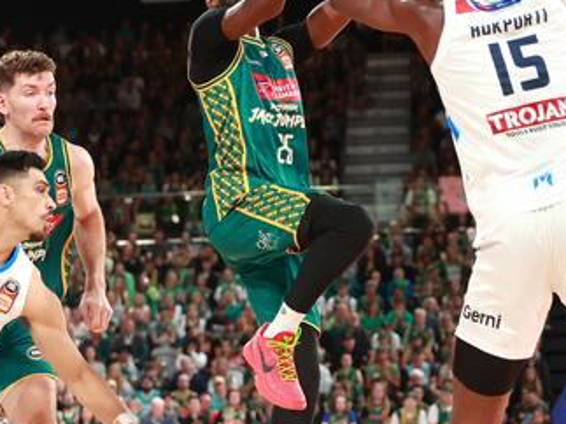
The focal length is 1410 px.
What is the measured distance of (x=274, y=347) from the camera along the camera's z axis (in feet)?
17.6

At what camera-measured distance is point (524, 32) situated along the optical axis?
4.38 m

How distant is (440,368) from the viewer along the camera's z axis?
782 inches

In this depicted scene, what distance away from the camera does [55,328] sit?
5180 mm

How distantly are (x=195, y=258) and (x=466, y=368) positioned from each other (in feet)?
58.6

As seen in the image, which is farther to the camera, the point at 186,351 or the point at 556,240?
the point at 186,351

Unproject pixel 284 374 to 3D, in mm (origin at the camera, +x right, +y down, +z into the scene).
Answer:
(7, 619, 5376)

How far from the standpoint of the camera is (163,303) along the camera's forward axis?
21.5 meters

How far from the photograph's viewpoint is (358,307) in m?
21.2

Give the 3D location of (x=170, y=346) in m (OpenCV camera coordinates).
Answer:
(-1.66, 1.98, 20.78)

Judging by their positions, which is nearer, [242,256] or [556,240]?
[556,240]

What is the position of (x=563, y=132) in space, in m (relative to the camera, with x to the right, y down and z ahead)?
(0.85, -0.24, 4.33)

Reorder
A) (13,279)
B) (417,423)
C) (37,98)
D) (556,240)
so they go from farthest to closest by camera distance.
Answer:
(417,423) → (37,98) → (13,279) → (556,240)

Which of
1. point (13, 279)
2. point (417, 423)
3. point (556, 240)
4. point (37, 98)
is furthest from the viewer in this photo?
point (417, 423)

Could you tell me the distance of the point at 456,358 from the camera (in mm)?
4427

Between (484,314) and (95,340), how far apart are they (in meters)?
16.9

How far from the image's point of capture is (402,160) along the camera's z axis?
26548 mm

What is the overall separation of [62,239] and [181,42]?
24.7 m

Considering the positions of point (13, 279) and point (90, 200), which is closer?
point (13, 279)

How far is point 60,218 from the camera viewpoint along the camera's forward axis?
617 cm

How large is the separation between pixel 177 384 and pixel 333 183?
492 cm

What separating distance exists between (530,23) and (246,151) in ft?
5.23

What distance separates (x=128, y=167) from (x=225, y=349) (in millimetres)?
6882
